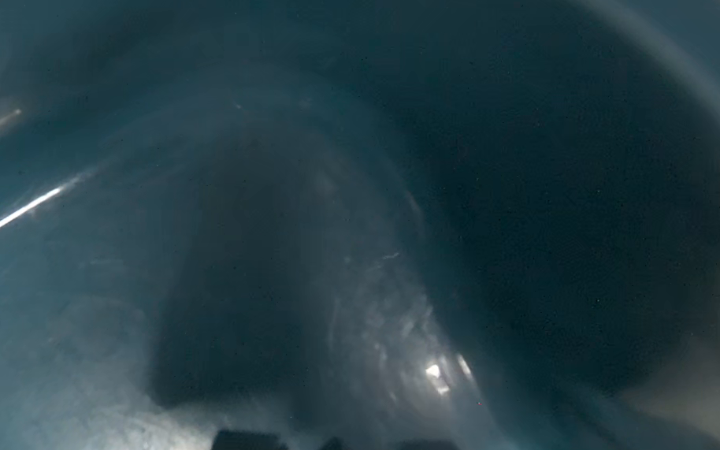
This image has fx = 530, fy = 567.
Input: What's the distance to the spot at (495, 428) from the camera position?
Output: 11.7 cm
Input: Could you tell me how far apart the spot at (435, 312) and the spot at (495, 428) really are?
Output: 2.5 cm
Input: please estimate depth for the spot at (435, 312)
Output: 11.1 cm
